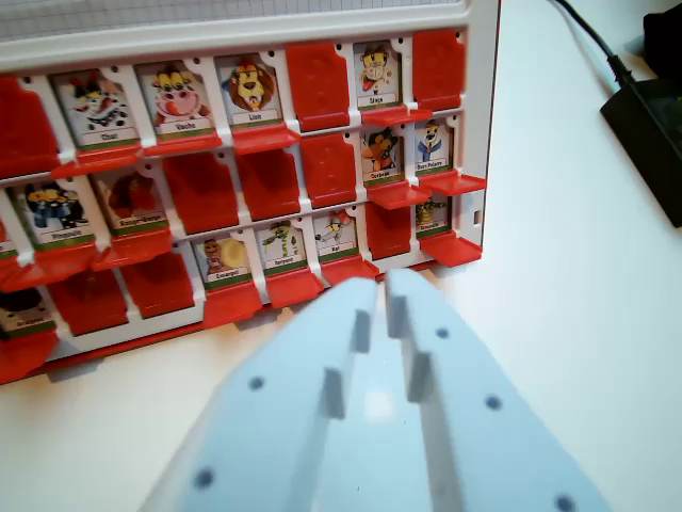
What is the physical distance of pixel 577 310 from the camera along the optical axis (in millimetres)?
245

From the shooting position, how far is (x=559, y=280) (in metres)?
0.252

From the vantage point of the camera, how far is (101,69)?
0.477ft

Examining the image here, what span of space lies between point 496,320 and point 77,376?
0.240 meters

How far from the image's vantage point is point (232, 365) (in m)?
0.205

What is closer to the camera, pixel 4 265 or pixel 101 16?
pixel 101 16

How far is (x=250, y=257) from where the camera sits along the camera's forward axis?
0.196m

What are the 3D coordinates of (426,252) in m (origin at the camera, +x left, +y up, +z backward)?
(-0.049, -0.004, -0.221)

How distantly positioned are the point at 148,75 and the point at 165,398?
0.156 metres

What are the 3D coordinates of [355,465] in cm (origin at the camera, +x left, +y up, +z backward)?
(-0.5, -11.3, -19.0)

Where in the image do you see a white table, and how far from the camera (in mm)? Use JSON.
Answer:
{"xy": [575, 320], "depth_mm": 242}

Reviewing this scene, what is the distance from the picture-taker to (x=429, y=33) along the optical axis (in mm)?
176

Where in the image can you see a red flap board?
(245, 160)

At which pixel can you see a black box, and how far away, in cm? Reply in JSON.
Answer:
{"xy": [652, 139], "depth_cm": 28.7}

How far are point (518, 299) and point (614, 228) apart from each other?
105mm

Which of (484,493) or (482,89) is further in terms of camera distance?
(482,89)

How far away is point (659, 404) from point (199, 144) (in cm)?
30.2

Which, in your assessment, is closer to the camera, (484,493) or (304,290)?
(484,493)

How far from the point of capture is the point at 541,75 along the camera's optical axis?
0.326m

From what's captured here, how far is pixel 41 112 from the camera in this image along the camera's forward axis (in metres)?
0.143
